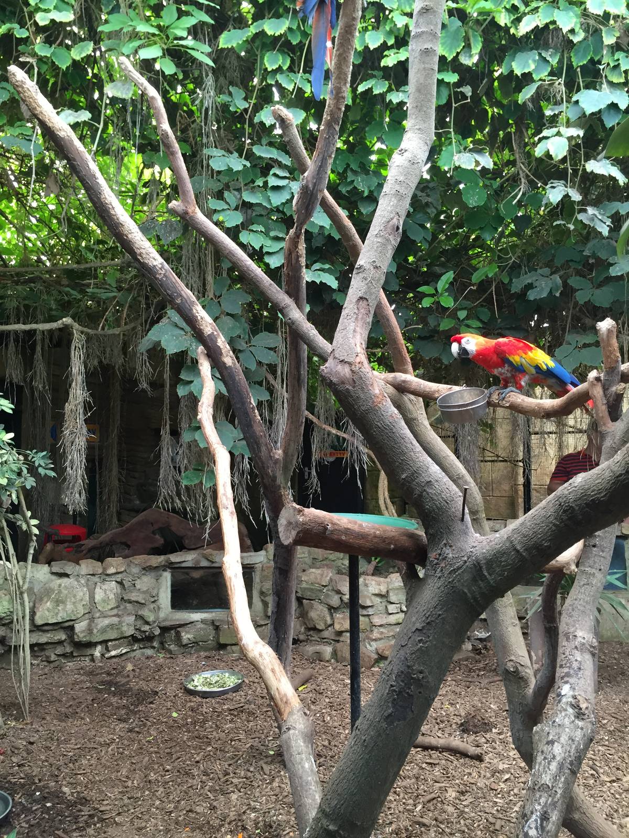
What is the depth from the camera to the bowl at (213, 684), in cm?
365.0
